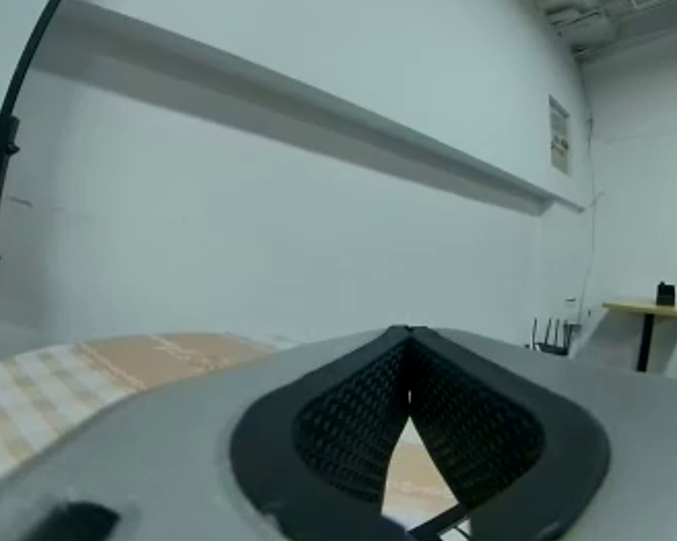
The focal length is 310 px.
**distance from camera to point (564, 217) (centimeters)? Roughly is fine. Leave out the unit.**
198

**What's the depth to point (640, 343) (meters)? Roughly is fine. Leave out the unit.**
1.68

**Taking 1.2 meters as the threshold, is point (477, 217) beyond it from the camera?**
yes

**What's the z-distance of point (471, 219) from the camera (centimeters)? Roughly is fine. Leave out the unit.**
150

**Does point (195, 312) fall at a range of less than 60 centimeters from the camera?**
no

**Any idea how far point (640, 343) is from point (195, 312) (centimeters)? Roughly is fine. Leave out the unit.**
267

